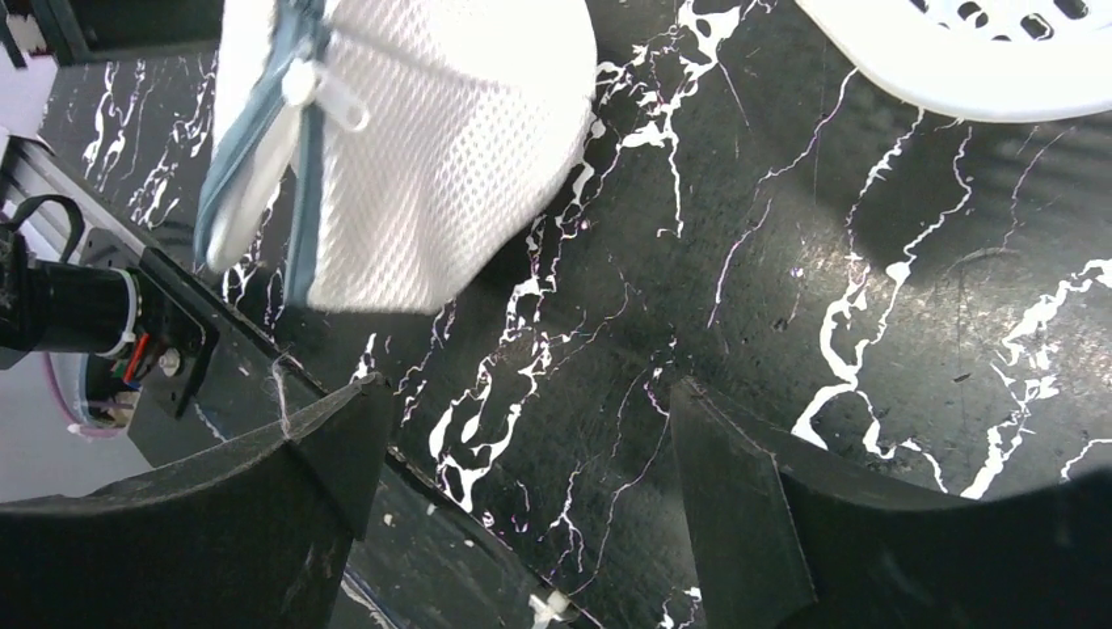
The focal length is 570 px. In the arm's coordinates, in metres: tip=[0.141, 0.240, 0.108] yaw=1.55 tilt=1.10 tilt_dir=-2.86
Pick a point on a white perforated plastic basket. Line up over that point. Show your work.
White perforated plastic basket: at (929, 53)
Going straight down, the gripper lands at: (653, 393)
Offset right in the picture ~ 0.094 m
Offset up in the picture ~ 0.059 m
Picture right, in the arm's axes = (cos(yaw), sin(yaw)) = (cos(1.55), sin(1.55)) = (0.021, 1.000)
Picture up, in the arm's axes = (-sin(yaw), cos(yaw)) = (-1.000, 0.021)
Move = offset right * picture right + offset up * picture up = 0.094 * (0.021, 1.000) + 0.059 * (-1.000, 0.021) = (-0.057, 0.095) m
Target = tip + move = (0.141, 0.240) + (-0.057, 0.095) = (0.084, 0.335) m
Distance to move = sqrt((-0.057)**2 + 0.095**2) = 0.111 m
Lined up before moving (within 0.02 m)? 0.111 >= 0.02, so no
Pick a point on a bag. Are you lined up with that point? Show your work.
Bag: at (415, 98)
Going straight down, the gripper lands at: (653, 393)
Offset right in the picture ~ -0.033 m
Offset up in the picture ~ 0.085 m
Picture right, in the arm's axes = (cos(yaw), sin(yaw)) = (cos(1.55), sin(1.55)) = (0.021, 1.000)
Picture up, in the arm's axes = (-sin(yaw), cos(yaw)) = (-1.000, 0.021)
Move = offset right * picture right + offset up * picture up = -0.033 * (0.021, 1.000) + 0.085 * (-1.000, 0.021) = (-0.086, -0.031) m
Target = tip + move = (0.141, 0.240) + (-0.086, -0.031) = (0.055, 0.209) m
Distance to move = sqrt((-0.086)**2 + (-0.031)**2) = 0.091 m
Lined up (within 0.02 m)? 0.091 >= 0.02, so no
